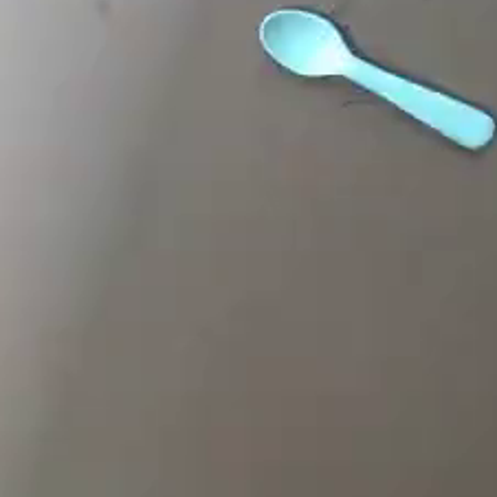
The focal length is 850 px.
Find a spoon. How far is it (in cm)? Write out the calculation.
Location: (381, 78)
Opposite edges: (261, 20), (493, 136)
Size in the image = √((493 − 261)² + (136 − 20)²) = 259 px
Actual size ≈ 15.8 cm
Depth = focal length × actual size / size in the image = 850 × 15.8 / 259 = 51.9 cm
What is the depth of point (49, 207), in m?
0.529
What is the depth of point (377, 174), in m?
0.520
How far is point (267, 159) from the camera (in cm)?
51.6
